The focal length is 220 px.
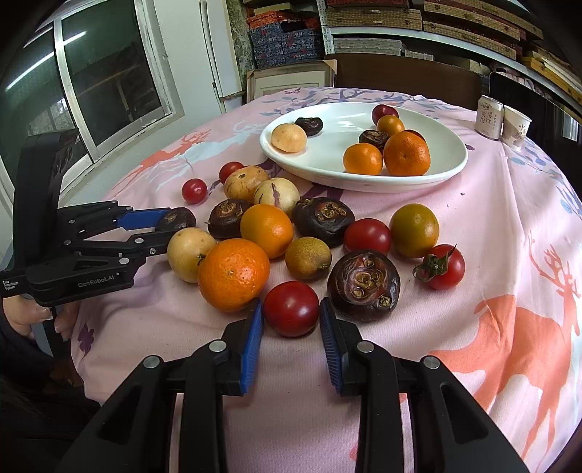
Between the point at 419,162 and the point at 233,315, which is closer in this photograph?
the point at 233,315

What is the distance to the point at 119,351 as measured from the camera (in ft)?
0.347

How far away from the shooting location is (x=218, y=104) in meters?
1.237

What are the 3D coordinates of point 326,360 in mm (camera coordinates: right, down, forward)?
(17, 57, 103)

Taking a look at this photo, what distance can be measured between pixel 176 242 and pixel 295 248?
8.2cm

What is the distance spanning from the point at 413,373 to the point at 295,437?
6.0 cm

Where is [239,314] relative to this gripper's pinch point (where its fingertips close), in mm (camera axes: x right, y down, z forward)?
(-33, 4, 0)

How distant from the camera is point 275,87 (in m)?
1.175

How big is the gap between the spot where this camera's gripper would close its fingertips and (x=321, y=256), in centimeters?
3.6

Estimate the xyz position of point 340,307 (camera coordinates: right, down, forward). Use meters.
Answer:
(0.025, 0.031, 0.114)

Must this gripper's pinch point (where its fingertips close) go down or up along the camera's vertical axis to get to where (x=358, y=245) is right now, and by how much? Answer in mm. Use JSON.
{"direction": "up", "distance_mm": 38}

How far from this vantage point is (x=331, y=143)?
0.270 meters

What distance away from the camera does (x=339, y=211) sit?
0.158 m

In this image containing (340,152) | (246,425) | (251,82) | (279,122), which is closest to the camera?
(246,425)

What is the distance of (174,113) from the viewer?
107.5cm

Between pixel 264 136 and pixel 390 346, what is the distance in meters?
0.251

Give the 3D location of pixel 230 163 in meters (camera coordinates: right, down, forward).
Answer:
(-0.069, -0.093, 0.229)

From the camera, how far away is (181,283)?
0.507 ft

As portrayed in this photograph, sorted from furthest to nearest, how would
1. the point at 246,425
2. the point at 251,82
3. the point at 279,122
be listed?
the point at 251,82
the point at 279,122
the point at 246,425

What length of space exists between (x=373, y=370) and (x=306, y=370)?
47 millimetres

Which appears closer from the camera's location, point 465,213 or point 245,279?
point 245,279

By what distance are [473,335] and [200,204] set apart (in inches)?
10.53

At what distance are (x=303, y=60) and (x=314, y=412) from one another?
1.648 meters

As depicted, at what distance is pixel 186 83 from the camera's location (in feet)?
3.219

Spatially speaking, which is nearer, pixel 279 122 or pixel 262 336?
pixel 262 336

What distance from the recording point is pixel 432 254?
113 millimetres

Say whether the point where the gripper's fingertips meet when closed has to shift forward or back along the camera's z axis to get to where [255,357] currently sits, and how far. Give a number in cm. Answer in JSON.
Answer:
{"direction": "back", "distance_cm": 4.1}
